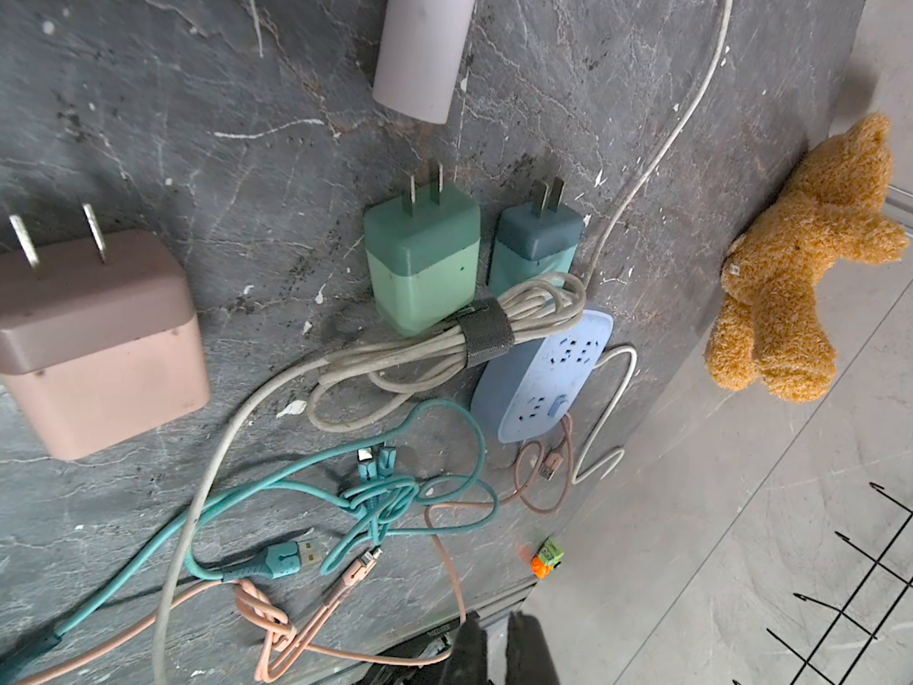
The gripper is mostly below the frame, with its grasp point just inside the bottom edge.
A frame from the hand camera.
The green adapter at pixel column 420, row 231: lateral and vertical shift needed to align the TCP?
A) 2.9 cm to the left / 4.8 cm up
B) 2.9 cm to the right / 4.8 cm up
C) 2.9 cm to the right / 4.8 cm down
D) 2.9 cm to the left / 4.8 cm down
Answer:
A
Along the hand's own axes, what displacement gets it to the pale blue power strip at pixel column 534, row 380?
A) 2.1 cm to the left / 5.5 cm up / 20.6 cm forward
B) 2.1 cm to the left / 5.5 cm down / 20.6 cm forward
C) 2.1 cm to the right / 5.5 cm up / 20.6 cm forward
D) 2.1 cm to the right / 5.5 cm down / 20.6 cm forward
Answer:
D
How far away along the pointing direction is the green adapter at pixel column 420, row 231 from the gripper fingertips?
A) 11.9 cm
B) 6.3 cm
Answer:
A
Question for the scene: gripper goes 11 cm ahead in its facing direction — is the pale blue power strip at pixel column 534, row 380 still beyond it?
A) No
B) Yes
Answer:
B
